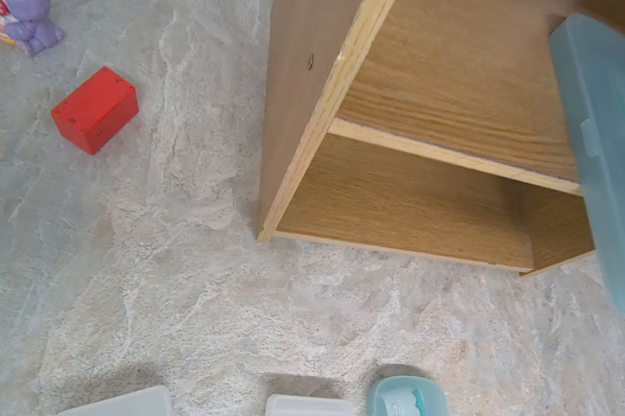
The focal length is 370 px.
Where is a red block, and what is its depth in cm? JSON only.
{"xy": [97, 109], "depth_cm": 28.5}
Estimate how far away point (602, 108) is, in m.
0.245
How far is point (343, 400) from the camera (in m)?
0.320
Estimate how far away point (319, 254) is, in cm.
34.9
